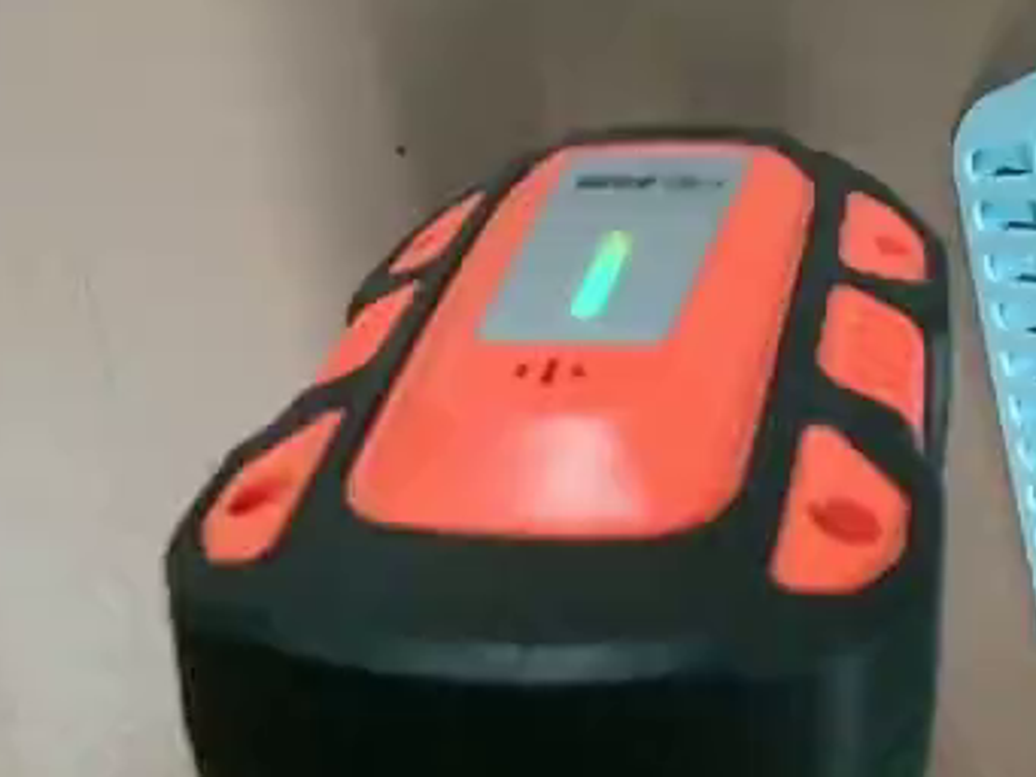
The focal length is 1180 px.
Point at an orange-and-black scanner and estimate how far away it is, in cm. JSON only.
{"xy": [554, 611], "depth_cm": 8.0}
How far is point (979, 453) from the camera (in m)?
0.493
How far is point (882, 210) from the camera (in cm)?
13.3
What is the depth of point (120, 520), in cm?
41.2
